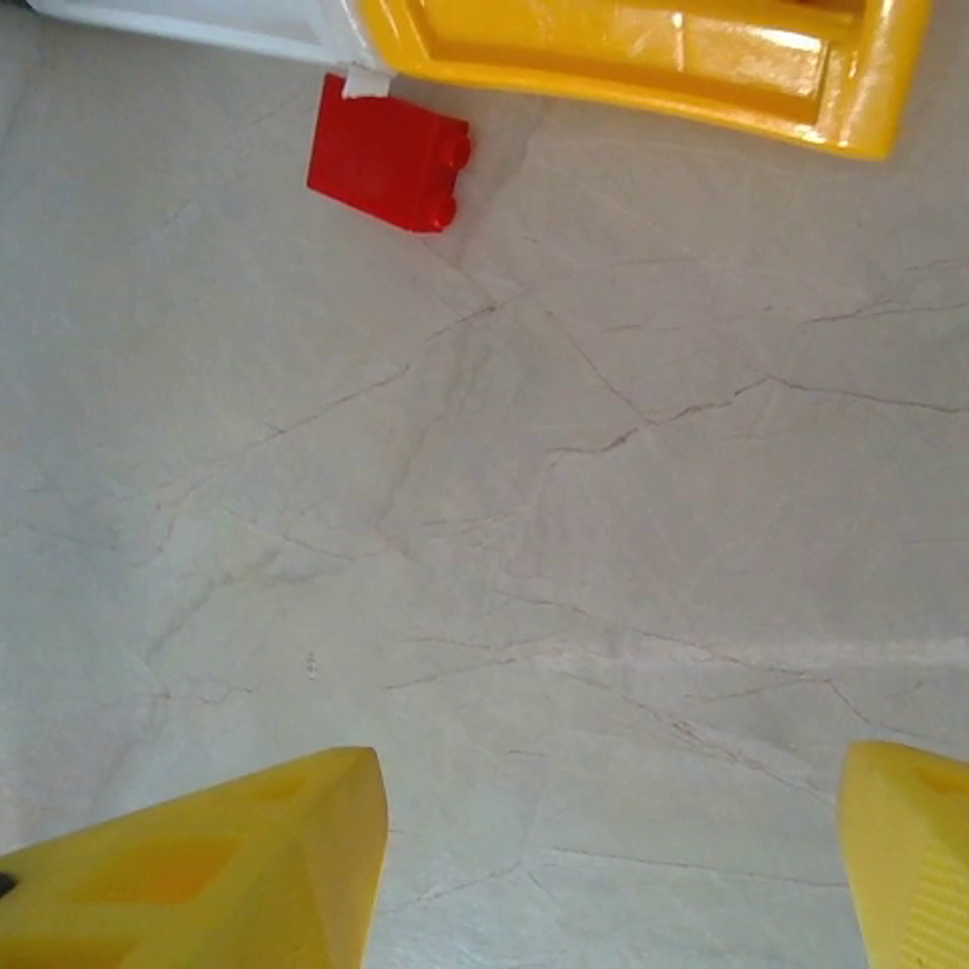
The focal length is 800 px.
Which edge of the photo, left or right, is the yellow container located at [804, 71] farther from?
left

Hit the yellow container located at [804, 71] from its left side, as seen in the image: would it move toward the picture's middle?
no

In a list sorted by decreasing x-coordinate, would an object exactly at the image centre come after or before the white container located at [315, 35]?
before

